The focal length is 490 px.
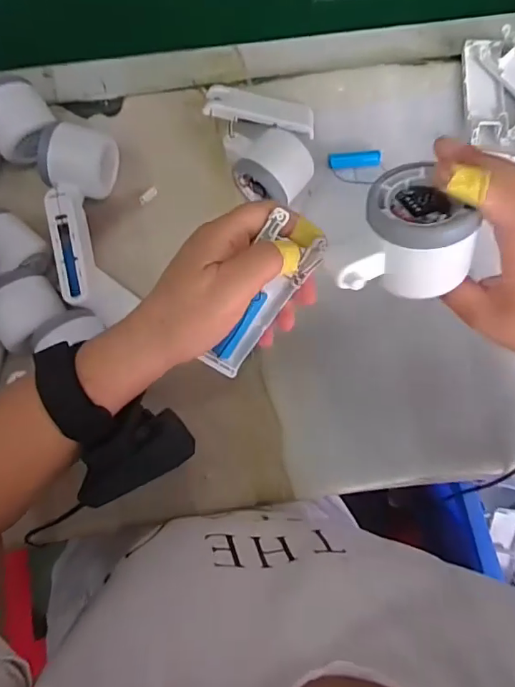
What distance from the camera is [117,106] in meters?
0.465

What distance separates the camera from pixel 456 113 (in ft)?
1.572

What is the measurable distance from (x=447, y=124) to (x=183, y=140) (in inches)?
10.22

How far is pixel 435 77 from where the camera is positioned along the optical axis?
1.584 feet

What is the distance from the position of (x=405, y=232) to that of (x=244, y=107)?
0.266m

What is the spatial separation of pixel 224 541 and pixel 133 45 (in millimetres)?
781

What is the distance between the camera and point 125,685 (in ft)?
0.717

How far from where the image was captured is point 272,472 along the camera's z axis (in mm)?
436

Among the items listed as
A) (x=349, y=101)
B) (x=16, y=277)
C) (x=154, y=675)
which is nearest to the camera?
(x=154, y=675)

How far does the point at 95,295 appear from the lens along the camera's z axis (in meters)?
0.404

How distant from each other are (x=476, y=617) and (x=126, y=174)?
0.433 m

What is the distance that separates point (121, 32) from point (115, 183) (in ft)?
1.502

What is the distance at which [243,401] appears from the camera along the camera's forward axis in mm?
439

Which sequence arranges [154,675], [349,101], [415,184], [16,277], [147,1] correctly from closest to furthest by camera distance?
[154,675] < [415,184] < [16,277] < [349,101] < [147,1]

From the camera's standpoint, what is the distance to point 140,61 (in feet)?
1.544

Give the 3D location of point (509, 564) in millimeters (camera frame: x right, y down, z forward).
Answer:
(293, 258, 574)

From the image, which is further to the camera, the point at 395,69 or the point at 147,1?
the point at 147,1

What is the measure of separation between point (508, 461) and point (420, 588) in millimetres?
211

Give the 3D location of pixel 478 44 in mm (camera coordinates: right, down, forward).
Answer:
(215, -292, 473)

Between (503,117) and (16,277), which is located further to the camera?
(503,117)

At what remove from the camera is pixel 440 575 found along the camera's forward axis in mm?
291

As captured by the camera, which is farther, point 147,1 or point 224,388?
point 147,1

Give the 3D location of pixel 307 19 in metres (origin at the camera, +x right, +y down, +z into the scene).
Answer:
(0.083, -0.542, 0.808)
